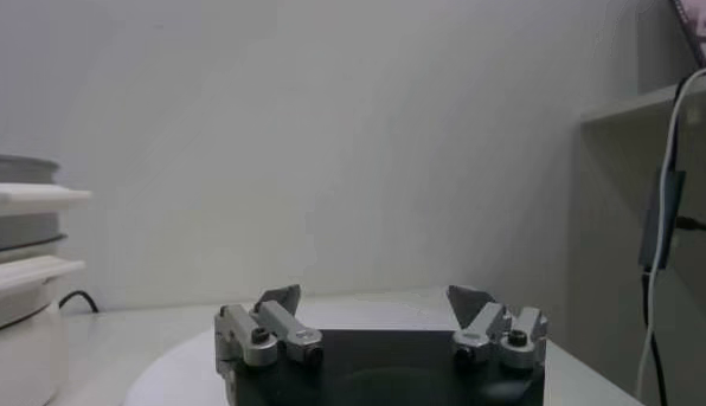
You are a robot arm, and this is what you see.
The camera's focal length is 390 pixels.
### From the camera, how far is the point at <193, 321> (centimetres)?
56.7 centimeters

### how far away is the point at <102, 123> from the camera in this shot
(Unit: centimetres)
64.0 centimeters

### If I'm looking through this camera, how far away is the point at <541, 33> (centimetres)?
68.0 centimeters

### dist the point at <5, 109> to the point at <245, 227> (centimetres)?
43.5 centimeters

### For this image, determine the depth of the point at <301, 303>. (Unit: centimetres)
62.5 centimeters

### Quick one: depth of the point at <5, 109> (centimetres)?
63.5 centimeters

